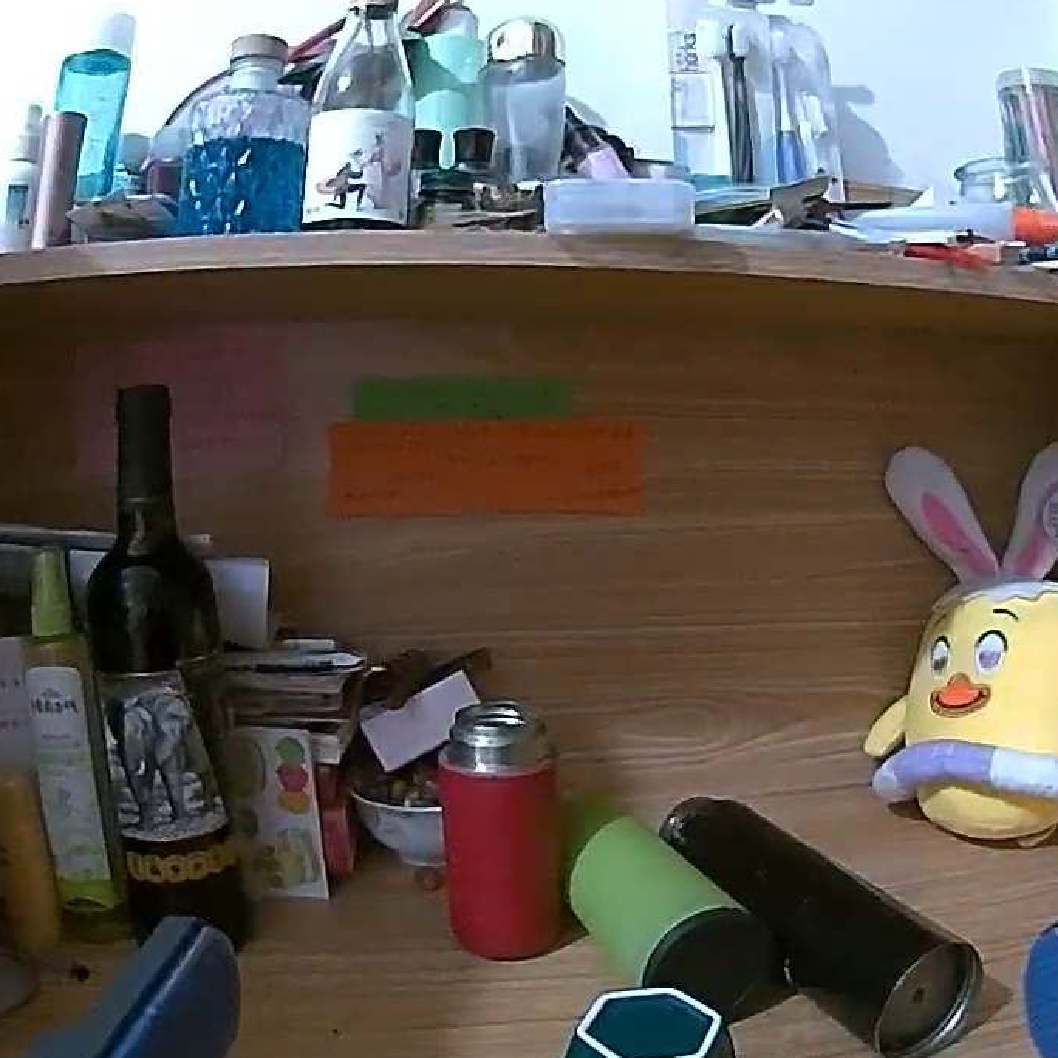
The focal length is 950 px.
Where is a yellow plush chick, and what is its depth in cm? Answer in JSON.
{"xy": [990, 733], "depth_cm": 56.5}
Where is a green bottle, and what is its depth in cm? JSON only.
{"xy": [71, 761], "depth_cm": 42.9}
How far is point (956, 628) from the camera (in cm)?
61.2
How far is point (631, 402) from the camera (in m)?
0.615
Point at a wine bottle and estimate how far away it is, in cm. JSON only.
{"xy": [149, 600], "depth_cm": 40.5}
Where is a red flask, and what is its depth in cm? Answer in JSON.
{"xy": [500, 761], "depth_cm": 45.2}
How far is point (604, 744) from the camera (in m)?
0.668
